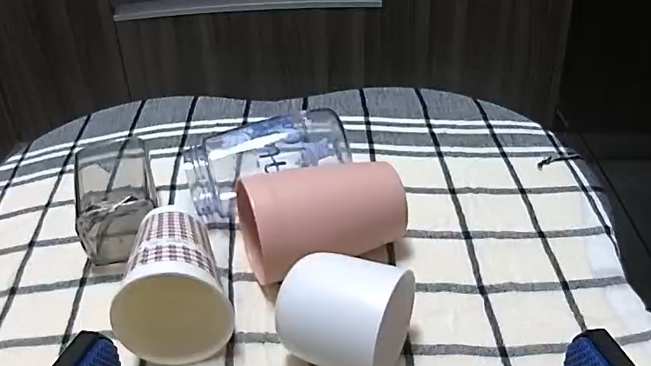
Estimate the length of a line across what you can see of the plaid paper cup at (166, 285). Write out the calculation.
Actual size ≈ 6.5 cm
Opposite edges: (125, 270), (233, 309)
Size in the image = √((233 - 125)² + (309 - 270)²) = 115 px
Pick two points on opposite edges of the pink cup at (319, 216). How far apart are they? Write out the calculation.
Actual size ≈ 12.2 cm
Opposite edges: (240, 235), (406, 197)
Size in the image = √((406 - 240)² + (235 - 197)²) = 170 px
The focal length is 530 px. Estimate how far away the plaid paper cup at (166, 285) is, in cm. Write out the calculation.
Depth = focal length · actual size / size in the image = 530 · 6.5 / 115 = 30.0 cm
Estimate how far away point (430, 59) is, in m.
1.134
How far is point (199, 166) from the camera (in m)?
0.384
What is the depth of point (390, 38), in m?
1.110
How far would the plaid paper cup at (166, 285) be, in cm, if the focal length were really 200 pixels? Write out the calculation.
Depth = focal length · actual size / size in the image = 200 · 6.5 / 115 = 11.3 cm
